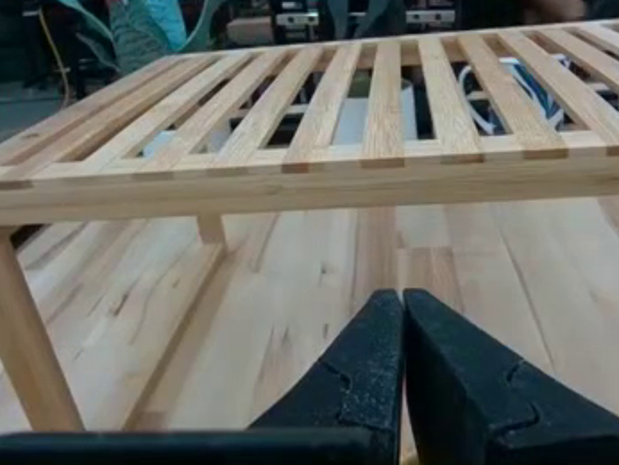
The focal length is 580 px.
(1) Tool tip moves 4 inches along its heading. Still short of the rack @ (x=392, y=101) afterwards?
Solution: yes
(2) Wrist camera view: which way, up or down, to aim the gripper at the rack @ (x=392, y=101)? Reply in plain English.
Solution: From the wrist cam's viewpoint, getting the tool on the rack @ (x=392, y=101) means going up.
